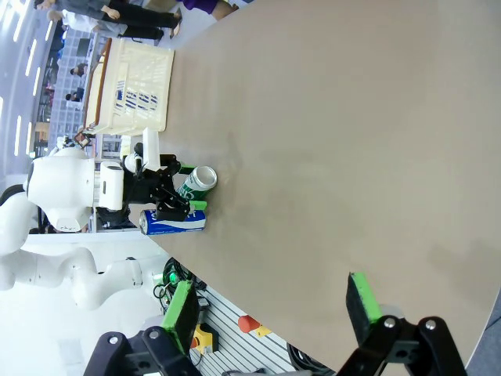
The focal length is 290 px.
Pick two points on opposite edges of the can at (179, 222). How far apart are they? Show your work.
Real span ≈ 12.5 cm
Endpoints: (139, 222), (205, 222)
Span in pixels = 205 - 139 = 66 px
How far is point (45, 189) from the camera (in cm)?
35.6
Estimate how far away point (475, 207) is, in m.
0.184
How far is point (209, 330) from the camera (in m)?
0.779
